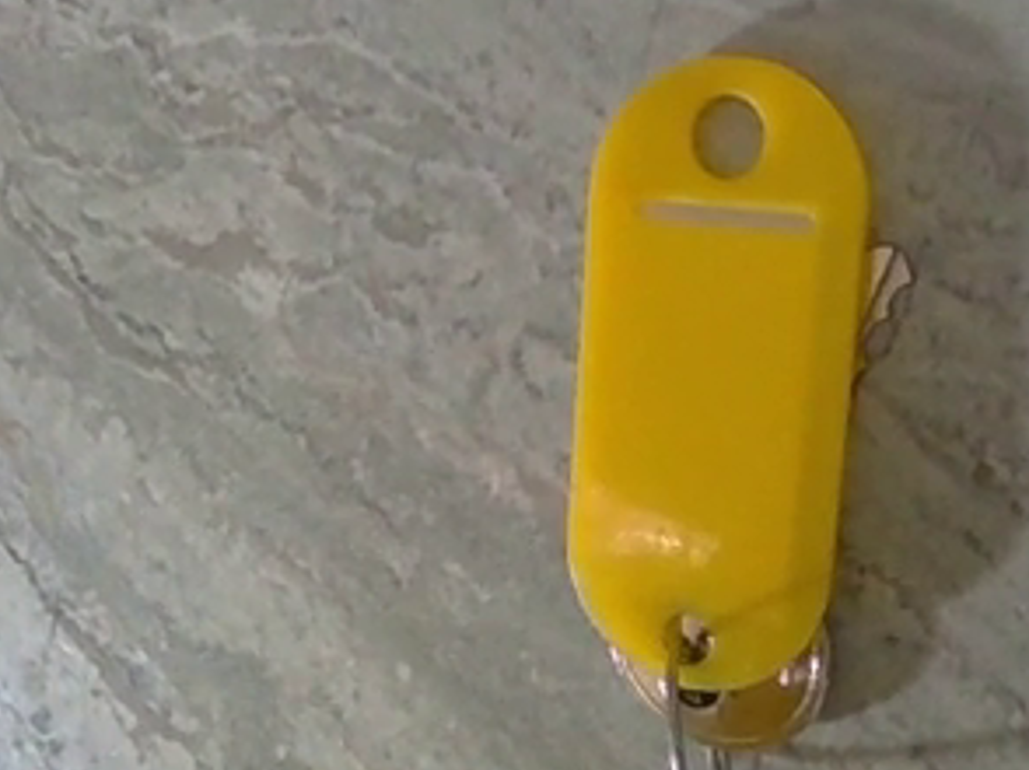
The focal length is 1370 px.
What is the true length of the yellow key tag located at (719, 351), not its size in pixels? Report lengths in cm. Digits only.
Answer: 4.8
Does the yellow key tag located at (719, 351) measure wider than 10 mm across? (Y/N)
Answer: Y
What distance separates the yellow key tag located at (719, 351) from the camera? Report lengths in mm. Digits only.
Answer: 102
